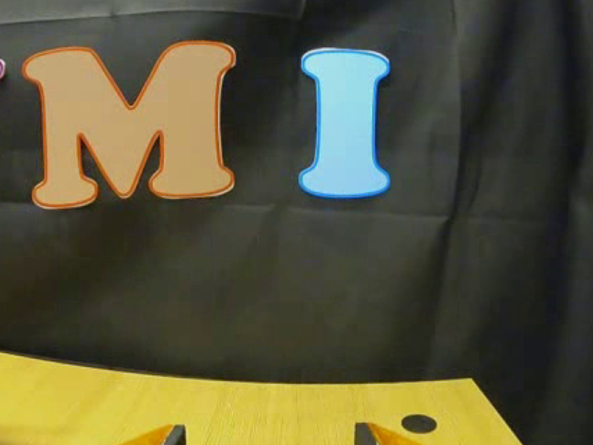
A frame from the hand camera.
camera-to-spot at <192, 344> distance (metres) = 0.776
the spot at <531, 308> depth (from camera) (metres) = 0.820
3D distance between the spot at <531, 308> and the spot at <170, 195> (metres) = 0.728
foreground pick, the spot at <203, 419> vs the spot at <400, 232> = spot at <203, 419>
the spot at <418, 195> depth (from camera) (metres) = 0.769
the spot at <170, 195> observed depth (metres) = 0.735
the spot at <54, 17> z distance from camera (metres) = 0.668
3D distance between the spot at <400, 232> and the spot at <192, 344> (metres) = 0.431
